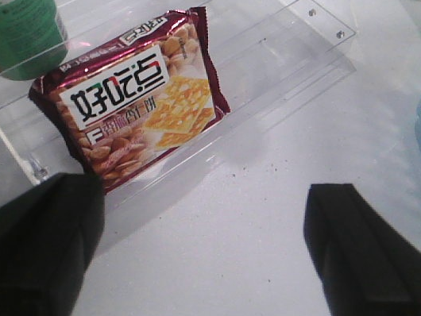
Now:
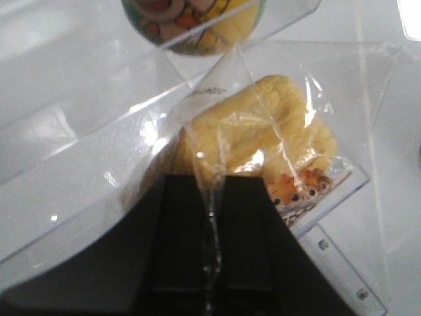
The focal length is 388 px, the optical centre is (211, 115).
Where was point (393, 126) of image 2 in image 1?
out of view
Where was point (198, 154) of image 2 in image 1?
out of view
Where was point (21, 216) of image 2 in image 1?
[107, 15]
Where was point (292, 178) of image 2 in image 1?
out of view
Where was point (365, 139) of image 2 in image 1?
out of view
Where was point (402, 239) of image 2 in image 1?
[371, 21]
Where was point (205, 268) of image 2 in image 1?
on the gripper
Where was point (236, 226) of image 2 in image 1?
on the gripper
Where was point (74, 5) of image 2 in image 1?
out of view
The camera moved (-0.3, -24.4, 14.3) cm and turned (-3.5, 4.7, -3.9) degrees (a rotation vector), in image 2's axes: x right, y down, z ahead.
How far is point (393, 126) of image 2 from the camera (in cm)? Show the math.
Same point in image 1: out of view, so can't triangulate
Depth ≈ 40.4 cm
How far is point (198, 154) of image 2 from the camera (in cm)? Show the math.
Same point in image 1: out of view, so can't triangulate
Depth ≈ 12.2 cm
